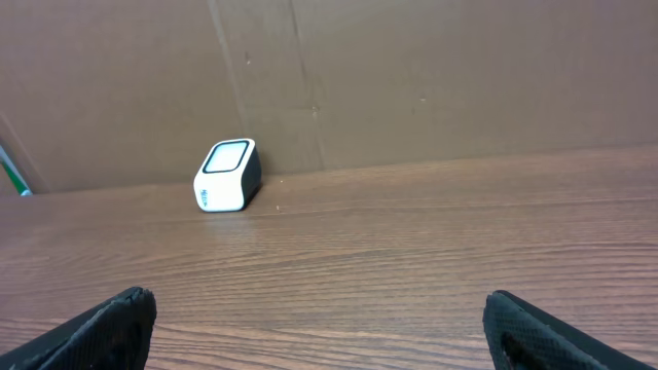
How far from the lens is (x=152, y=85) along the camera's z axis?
2.168ft

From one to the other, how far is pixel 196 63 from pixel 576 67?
0.629 m

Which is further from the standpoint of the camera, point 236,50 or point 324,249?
point 236,50

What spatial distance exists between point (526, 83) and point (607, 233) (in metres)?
0.264

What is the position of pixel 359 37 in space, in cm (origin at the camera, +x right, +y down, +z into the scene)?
(5.4, -23.6, 53.8)

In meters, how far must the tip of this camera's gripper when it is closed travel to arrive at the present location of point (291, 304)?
0.273

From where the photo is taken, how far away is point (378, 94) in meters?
0.572

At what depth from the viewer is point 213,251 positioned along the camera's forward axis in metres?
0.467

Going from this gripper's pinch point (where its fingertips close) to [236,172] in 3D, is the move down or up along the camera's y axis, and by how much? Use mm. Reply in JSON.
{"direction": "up", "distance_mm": 54}

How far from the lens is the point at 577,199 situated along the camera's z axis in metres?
0.425

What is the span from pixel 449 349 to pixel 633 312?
0.509ft

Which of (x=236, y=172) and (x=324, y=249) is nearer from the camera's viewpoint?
(x=324, y=249)

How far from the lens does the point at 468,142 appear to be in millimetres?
578

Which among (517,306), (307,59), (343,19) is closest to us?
(517,306)

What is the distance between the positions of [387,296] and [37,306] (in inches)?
17.33

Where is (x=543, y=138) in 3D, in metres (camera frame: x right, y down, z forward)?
(0.361, -0.075, 0.549)

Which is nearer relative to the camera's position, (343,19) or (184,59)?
(343,19)

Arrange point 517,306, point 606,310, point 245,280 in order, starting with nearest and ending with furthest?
1. point 517,306
2. point 606,310
3. point 245,280

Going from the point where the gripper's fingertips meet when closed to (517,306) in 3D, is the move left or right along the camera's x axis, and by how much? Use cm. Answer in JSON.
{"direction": "right", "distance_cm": 4.7}

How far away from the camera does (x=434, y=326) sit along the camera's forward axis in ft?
0.967

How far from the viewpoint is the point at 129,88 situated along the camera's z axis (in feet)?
2.218

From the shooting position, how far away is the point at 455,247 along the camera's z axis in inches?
15.14

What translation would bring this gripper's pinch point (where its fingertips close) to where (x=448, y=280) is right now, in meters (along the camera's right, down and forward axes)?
(0.126, 0.064, 0.246)

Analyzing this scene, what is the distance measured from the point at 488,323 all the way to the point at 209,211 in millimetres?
540

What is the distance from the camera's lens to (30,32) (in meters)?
0.668

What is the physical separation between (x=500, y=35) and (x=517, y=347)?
53.5 cm

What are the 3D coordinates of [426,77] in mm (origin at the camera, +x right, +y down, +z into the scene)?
(164, -173, 544)
